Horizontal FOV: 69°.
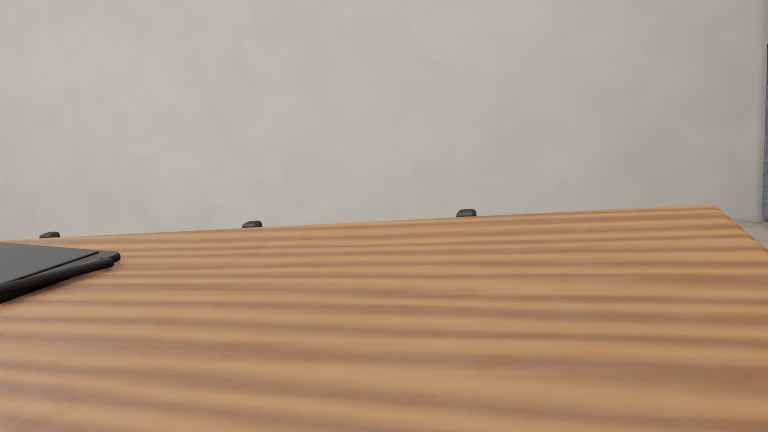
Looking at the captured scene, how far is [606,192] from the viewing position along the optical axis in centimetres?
333.9

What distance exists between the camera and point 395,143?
3.608 metres

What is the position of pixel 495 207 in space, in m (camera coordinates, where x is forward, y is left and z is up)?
(3.540, -0.701, 0.053)

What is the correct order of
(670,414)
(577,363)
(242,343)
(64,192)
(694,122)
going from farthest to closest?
(64,192)
(694,122)
(242,343)
(577,363)
(670,414)

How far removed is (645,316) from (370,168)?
3.217 metres

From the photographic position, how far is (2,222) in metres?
4.677

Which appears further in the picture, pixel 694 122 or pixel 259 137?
pixel 259 137

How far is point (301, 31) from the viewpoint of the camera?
3586 mm

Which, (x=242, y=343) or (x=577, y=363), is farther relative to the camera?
(x=242, y=343)

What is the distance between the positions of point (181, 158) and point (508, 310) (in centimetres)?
386.7

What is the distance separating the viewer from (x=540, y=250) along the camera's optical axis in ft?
2.438

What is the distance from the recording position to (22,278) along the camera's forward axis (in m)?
0.848

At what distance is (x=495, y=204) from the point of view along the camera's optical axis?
11.598 feet

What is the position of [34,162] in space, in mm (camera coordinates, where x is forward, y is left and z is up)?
(4428, 2750, 421)

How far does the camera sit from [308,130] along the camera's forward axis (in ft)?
12.285

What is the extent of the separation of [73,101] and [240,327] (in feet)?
14.051

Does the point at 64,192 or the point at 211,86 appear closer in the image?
the point at 211,86

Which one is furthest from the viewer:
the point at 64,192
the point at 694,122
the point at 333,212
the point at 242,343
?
the point at 64,192

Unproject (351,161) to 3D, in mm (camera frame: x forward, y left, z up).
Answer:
(3719, 215, 360)

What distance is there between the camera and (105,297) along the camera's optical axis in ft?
2.534

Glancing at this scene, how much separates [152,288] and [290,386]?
0.397 metres

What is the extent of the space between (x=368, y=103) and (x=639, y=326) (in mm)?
3207

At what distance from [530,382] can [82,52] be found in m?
4.478
